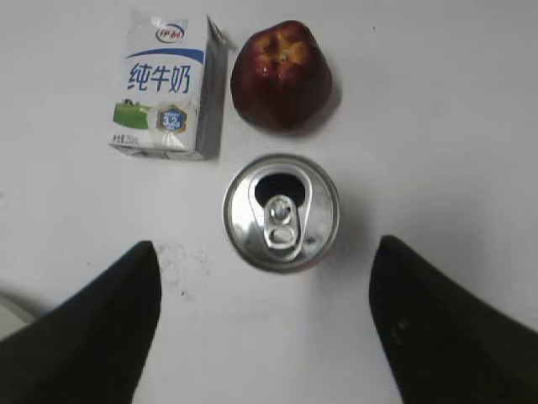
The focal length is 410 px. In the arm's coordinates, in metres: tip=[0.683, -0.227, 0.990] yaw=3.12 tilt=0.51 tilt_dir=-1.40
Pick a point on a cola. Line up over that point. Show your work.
Cola: pixel (281, 211)
Going straight down, the gripper lands at: (278, 255)
Offset right in the image ≈ 0.002 m
Offset up in the image ≈ 0.018 m
Image right, in the arm's axes = (cos(yaw), sin(yaw)) = (cos(3.12), sin(3.12)) = (-1.000, 0.022)
Image up, in the arm's axes = (-sin(yaw), cos(yaw)) = (-0.022, -1.000)
Move = offset right × image right + offset up × image up = 0.002 × (-1.000, 0.022) + 0.018 × (-0.022, -1.000) = (-0.002, -0.018) m
Goal = tip + move = (0.683, -0.227) + (-0.002, -0.018) = (0.681, -0.245) m
Length of the move = √((-0.002)² + (-0.018)²) = 0.018 m
Lined up before the move (within 0.02 m)? 0.018 < 0.02, so yes
